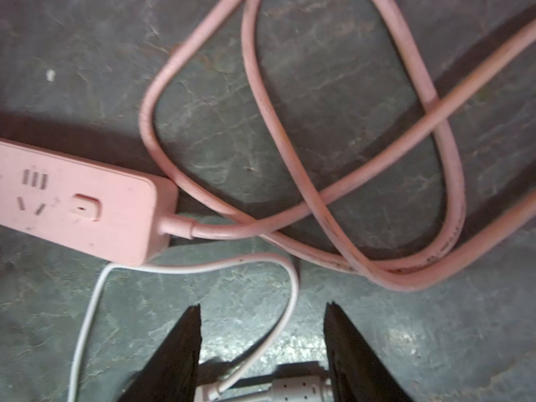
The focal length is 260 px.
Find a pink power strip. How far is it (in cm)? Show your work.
Location: (87, 205)
Edge pixels: (20, 231), (40, 148)
Size in pixels = √((40 - 20)² + (231 - 148)²) = 85 px
Real size ≈ 4.5 cm
Depth = focal length × real size / size in pixels = 260 × 4.5 / 85 = 13.8 cm
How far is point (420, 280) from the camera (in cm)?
11.7
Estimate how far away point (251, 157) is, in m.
0.146
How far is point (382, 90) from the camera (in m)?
0.132
